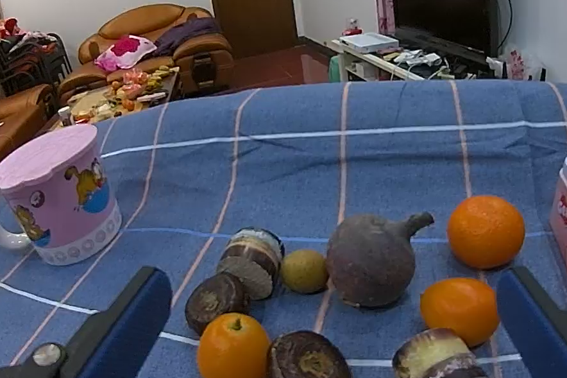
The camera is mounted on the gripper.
1. Wiping the photo from its left edge toward its right edge, which gets reached sooner, the pink cartoon mug or the dark purple root?
A: the pink cartoon mug
B: the dark purple root
A
2. If I want a cropped picture showing the pink cartoon mug without the dark purple root, should I cut from the left or right side?
A: left
B: right
B
